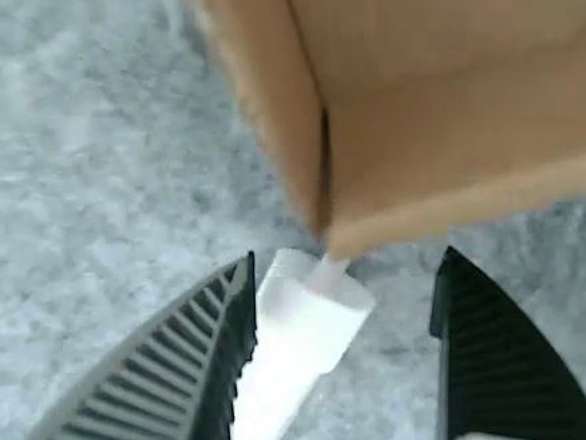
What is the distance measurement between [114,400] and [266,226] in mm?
59

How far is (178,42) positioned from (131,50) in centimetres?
1.0

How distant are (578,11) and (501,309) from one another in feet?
0.202

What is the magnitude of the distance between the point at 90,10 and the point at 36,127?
0.029 m

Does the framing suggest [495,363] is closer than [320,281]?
Yes

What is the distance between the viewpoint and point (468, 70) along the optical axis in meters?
0.120

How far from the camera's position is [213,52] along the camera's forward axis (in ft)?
0.421

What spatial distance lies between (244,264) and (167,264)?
0.031 meters

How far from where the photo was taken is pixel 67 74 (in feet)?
0.437

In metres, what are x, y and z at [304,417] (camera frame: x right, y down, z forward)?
(0.003, 0.051, 0.158)

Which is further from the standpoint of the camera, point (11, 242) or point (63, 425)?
point (11, 242)

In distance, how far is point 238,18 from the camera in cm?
7.9

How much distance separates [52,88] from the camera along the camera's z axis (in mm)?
135

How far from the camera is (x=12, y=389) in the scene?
0.535 ft

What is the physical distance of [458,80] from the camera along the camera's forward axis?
0.379ft

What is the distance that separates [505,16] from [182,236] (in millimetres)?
85

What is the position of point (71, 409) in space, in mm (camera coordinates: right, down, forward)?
(-32, 27, 89)

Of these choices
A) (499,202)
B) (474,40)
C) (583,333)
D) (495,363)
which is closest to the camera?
(499,202)

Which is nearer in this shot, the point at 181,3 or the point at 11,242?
the point at 181,3

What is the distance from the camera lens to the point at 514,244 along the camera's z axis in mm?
136

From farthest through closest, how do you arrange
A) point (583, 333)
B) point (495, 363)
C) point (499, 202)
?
point (583, 333) → point (495, 363) → point (499, 202)

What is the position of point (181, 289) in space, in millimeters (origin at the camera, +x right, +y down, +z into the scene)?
(-27, 17, 149)

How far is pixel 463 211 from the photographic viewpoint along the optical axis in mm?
75
